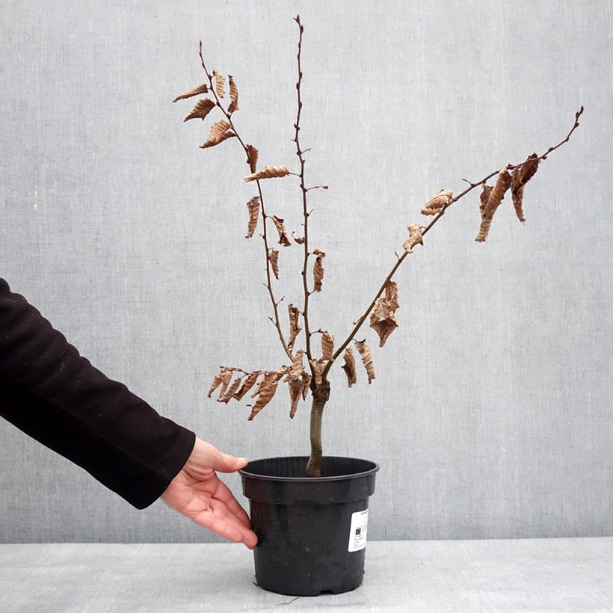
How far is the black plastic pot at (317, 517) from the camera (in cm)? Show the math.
Endpoints: (305, 456), (305, 596)
Actual size ≈ 19.5 cm
Size in the image = 596 − 456 = 140 px
Focal length ≈ 770 px
Distance = focal length × actual size ÷ size in the image = 770 × 19.5 ÷ 140 = 107.2 cm
